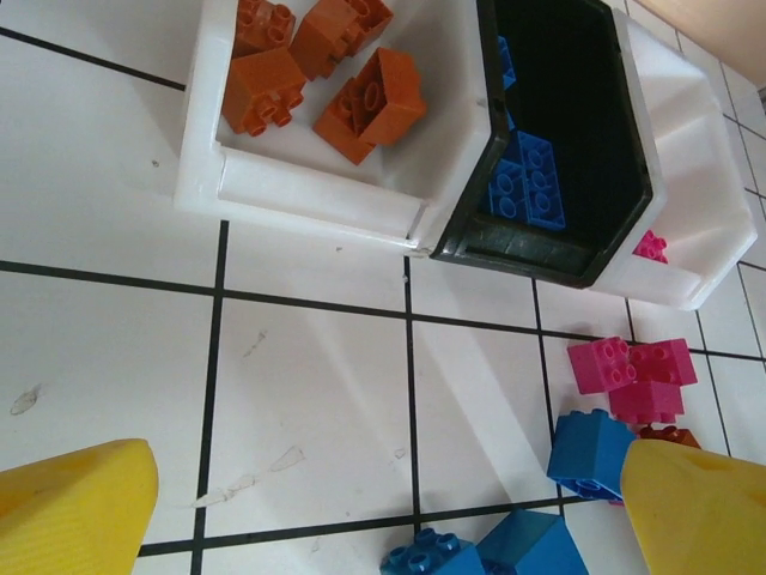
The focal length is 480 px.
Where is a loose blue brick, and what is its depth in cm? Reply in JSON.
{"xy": [590, 453], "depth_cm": 25.7}
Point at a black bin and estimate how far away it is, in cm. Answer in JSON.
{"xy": [527, 246], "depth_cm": 25.9}
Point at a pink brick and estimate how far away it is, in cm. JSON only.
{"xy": [651, 248], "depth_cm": 34.7}
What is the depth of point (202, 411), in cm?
19.3
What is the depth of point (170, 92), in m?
0.223
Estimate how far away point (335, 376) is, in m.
0.226
